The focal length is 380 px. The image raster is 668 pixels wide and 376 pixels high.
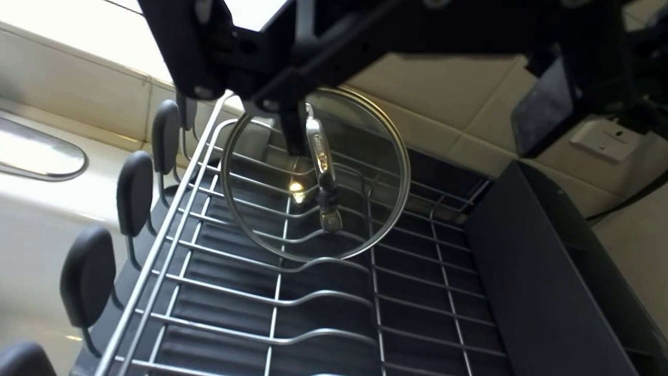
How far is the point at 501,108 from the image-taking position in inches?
20.15

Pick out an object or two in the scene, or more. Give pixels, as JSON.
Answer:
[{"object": "drying rack", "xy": [323, 297]}, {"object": "grey tray", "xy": [538, 282]}, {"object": "glass lid", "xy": [365, 173]}]

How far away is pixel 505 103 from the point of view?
1.667ft
